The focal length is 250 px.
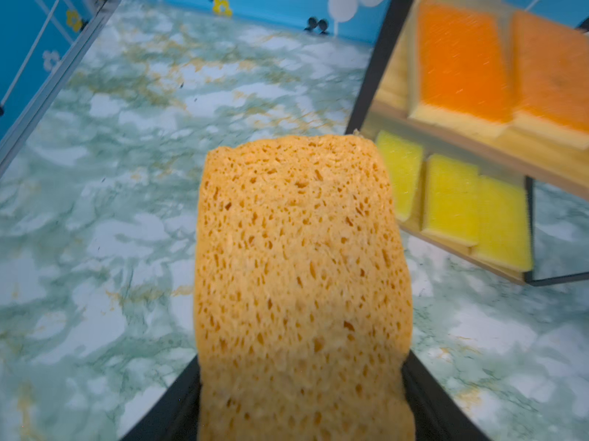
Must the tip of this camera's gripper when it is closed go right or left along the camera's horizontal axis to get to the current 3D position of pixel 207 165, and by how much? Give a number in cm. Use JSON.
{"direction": "left", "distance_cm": 3.4}

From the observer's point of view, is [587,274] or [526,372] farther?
[526,372]

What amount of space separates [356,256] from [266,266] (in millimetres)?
27

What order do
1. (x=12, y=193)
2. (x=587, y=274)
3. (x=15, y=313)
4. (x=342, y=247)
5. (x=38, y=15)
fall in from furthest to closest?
(x=38, y=15), (x=12, y=193), (x=15, y=313), (x=587, y=274), (x=342, y=247)

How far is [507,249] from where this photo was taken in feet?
1.012

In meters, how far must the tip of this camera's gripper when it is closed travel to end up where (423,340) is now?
0.267

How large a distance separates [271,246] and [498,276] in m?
0.387

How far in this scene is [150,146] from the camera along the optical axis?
0.358 metres

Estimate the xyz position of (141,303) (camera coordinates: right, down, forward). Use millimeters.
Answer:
(-172, 86, 292)

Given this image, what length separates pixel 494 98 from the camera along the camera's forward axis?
0.169 meters

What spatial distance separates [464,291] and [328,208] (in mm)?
333

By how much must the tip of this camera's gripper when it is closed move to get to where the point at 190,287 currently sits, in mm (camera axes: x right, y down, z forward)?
(-125, 27, 204)

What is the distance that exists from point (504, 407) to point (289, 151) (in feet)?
1.236

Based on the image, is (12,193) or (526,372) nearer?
(526,372)

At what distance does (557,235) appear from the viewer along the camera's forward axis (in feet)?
1.167

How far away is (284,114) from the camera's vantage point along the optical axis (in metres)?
0.393

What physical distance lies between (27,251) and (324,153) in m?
0.387

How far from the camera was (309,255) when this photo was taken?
0.075m

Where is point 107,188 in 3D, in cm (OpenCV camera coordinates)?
(-24.4, -4.1, 33.4)

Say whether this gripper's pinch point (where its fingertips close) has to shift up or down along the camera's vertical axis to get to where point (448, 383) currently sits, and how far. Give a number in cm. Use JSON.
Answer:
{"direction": "down", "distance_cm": 12.8}

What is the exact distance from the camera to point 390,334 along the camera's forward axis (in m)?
0.072

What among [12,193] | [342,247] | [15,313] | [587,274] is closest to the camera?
[342,247]

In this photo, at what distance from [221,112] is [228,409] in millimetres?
392

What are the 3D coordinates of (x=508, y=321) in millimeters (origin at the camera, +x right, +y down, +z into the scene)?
(273, 121, 311)

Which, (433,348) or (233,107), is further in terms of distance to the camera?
(233,107)

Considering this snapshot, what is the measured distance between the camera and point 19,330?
0.277 m

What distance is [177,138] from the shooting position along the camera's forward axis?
14.38 inches
